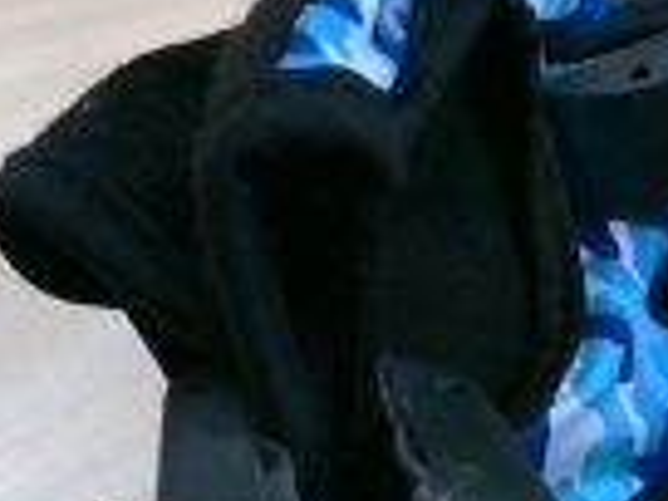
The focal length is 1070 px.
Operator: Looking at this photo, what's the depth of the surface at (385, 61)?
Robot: The camera is 9.7 centimeters from the surface at (385, 61).
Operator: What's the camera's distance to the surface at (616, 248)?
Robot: I'd say 15.6 centimeters.
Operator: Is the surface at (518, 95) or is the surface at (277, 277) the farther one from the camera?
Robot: It's the surface at (518, 95).
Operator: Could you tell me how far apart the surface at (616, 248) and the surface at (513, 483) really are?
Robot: Close to 8.3 centimeters.
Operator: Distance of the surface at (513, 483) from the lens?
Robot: Looks like 7.9 centimeters.
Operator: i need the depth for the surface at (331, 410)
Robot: Looks like 9.3 centimeters.
